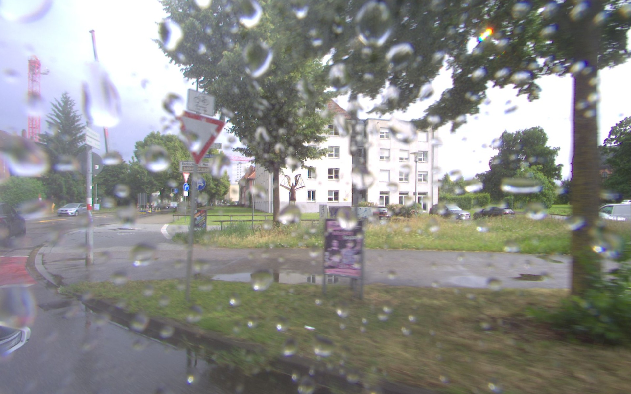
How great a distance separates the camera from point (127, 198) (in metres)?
75.2

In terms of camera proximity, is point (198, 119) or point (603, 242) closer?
point (603, 242)

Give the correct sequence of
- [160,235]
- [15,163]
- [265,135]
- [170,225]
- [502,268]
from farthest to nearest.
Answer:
[15,163] → [170,225] → [160,235] → [265,135] → [502,268]

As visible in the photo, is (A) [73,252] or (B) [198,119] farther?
(A) [73,252]

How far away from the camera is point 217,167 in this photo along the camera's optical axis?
14362mm

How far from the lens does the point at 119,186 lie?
72.8 metres

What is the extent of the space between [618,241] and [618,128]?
63960 mm

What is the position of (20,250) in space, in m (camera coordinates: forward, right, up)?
(10.84, -9.93, -1.52)

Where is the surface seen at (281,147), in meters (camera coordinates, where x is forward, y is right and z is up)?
(12.74, -1.37, 2.09)

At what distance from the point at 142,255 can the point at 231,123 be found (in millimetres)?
6562

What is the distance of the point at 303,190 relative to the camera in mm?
40111

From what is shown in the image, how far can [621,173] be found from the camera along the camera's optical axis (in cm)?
5458

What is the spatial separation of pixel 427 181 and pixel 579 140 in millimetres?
42558

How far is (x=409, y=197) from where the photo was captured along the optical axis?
43.9 meters

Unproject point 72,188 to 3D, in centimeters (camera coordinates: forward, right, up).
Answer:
(5126, -3870, 220)

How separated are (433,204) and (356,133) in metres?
42.8

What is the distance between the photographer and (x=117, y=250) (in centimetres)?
1055

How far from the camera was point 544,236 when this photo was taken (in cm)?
1082

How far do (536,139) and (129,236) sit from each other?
73.0m

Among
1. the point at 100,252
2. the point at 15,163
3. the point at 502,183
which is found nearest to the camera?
the point at 100,252

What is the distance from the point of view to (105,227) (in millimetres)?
19936

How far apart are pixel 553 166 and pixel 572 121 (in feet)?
238

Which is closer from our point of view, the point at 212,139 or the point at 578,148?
the point at 578,148
